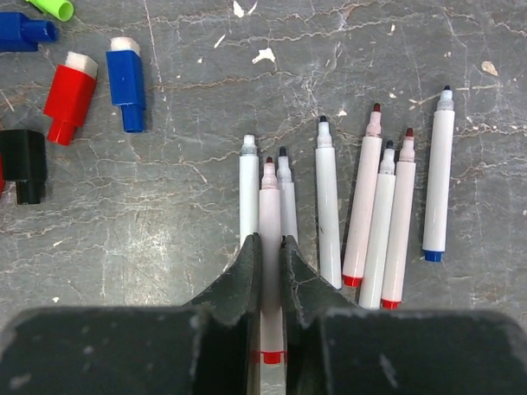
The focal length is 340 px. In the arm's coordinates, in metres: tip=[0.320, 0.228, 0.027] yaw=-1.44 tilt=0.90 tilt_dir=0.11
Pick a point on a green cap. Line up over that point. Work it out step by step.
Green cap: at (66, 12)
Going straight down, the gripper lands at: (272, 246)
Offset right in the image ≈ -0.094 m
Offset up in the image ≈ 0.105 m
Image right, in the arm's axes = (cos(yaw), sin(yaw)) = (cos(-1.44), sin(-1.44)) = (0.130, -0.991)
Image up, in the arm's axes = (-sin(yaw), cos(yaw)) = (0.991, 0.130)
Move = offset right · image right + offset up · image up = -0.094 · (0.130, -0.991) + 0.105 · (0.991, 0.130) = (0.092, 0.107) m
New position = tip + move = (0.320, 0.228) + (0.092, 0.107) = (0.412, 0.335) m
Distance to move = √(0.092² + 0.107²) = 0.141 m
Lined up to begin with (within 0.02 m)? 0.141 ≥ 0.02, so no
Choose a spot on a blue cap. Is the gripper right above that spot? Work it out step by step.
Blue cap: at (22, 34)
Going straight down, the gripper lands at: (272, 246)
Offset right in the image ≈ -0.110 m
Offset up in the image ≈ 0.092 m
Image right, in the arm's axes = (cos(yaw), sin(yaw)) = (cos(-1.44), sin(-1.44)) = (0.130, -0.991)
Image up, in the arm's axes = (-sin(yaw), cos(yaw)) = (0.991, 0.130)
Move = offset right · image right + offset up · image up = -0.110 · (0.130, -0.991) + 0.092 · (0.991, 0.130) = (0.077, 0.121) m
New position = tip + move = (0.320, 0.228) + (0.077, 0.121) = (0.397, 0.349) m
Distance to move = √(0.077² + 0.121²) = 0.143 m
Lined up (within 0.02 m)? 0.143 ≥ 0.02, so no
